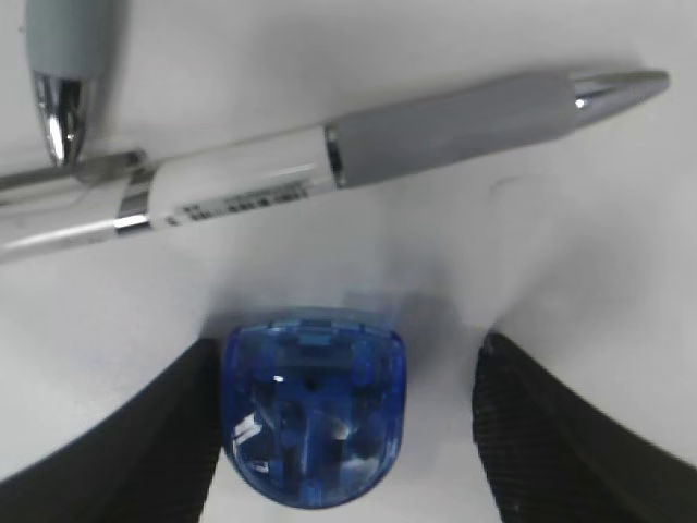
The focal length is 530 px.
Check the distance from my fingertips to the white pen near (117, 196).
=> 5.9 cm
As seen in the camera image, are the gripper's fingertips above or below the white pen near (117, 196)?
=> below
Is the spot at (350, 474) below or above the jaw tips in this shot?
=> below
